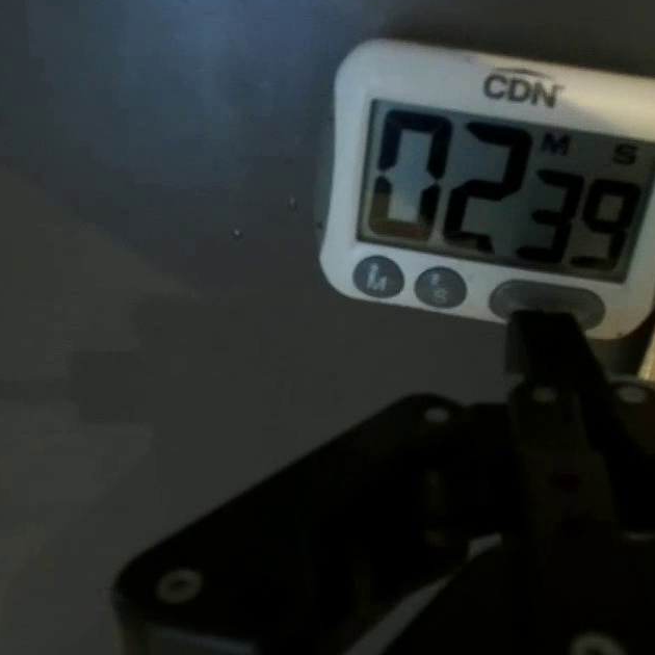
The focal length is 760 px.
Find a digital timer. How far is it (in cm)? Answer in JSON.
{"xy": [513, 167], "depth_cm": 16.7}
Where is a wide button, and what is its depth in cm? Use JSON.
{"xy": [522, 294], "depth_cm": 17.8}
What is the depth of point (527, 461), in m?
0.101
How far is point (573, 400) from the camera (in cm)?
12.7
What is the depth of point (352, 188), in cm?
17.1
